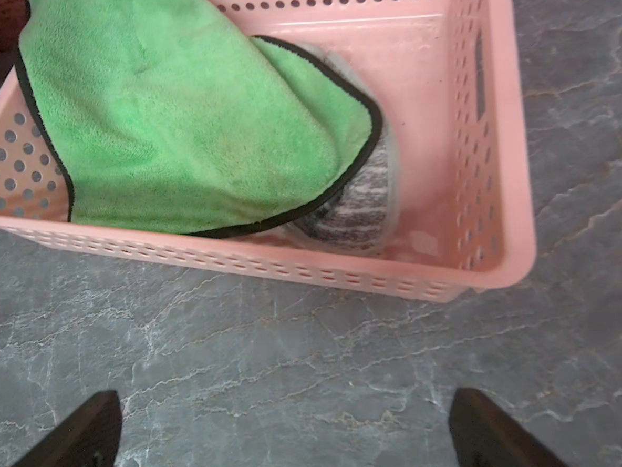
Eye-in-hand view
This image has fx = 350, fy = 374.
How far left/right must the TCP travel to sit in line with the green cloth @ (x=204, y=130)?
left 58mm
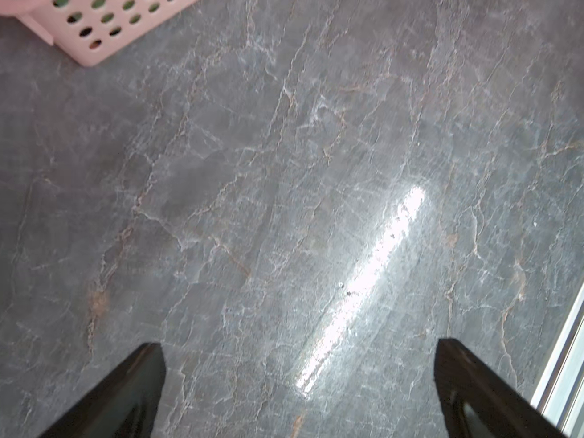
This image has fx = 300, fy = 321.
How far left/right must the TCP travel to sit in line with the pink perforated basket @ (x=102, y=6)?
left 113mm
